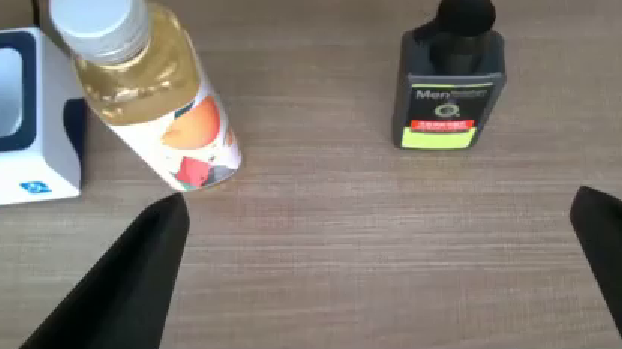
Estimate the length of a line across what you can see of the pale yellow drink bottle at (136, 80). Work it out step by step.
Physical size ≈ 6.0 cm
Edge pixels: (89, 104), (196, 52)
Size in the image = √((196 − 89)² + (104 − 52)²) = 119 px
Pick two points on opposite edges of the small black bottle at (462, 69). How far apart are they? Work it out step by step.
Physical size ≈ 6.1 cm
Edge pixels: (399, 69), (504, 69)
Size in the image = 504 − 399 = 105 px
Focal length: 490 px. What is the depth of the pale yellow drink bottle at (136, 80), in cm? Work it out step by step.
Depth = focal length × physical size / size in the image = 490 × 6.0 / 119 = 24.7 cm
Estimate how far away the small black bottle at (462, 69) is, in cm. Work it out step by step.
Depth = focal length × physical size / size in the image = 490 × 6.1 / 105 = 28.5 cm
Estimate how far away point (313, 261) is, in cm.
35.5
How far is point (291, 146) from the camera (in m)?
0.38
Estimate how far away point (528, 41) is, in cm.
40.3
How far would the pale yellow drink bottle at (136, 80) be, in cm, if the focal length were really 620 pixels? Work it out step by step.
Depth = focal length × physical size / size in the image = 620 × 6.0 / 119 = 31.3 cm
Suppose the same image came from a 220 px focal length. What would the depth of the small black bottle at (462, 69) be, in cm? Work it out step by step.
Depth = focal length × physical size / size in the image = 220 × 6.1 / 105 = 12.8 cm
